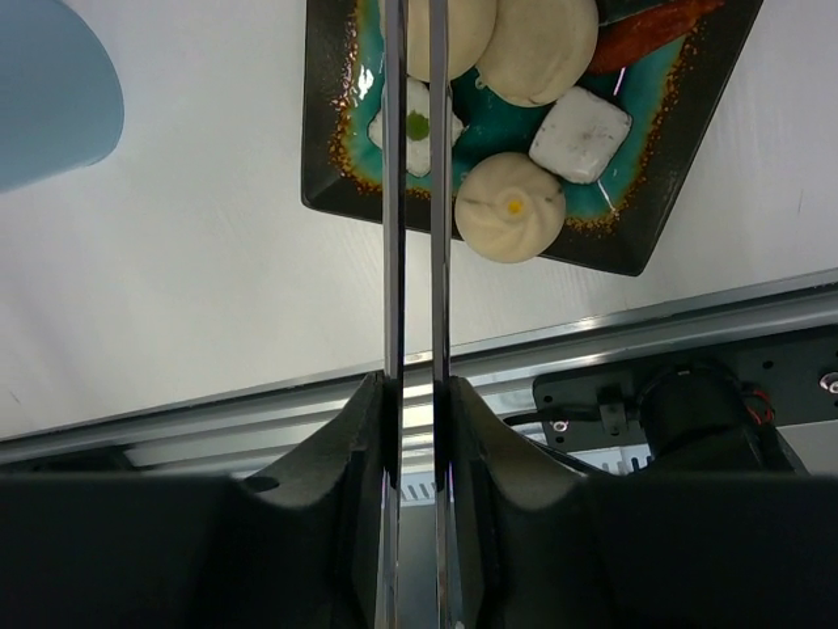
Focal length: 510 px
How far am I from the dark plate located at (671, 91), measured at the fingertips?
20.8 centimetres
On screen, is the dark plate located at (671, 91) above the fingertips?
yes
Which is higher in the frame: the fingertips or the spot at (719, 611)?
the fingertips
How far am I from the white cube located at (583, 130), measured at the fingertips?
17.3 centimetres
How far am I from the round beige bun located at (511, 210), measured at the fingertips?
14.3 centimetres
